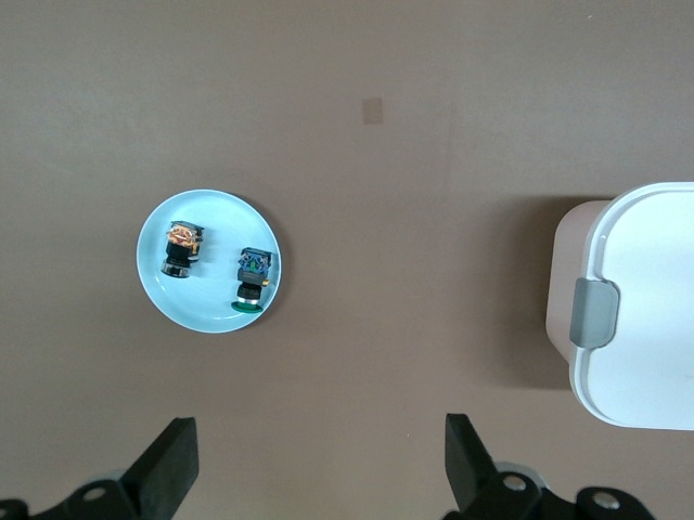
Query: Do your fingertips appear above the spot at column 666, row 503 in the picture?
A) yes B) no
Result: A
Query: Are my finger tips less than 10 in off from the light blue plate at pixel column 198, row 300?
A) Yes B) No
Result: B
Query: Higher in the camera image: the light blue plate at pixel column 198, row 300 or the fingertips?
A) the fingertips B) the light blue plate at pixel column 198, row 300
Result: B
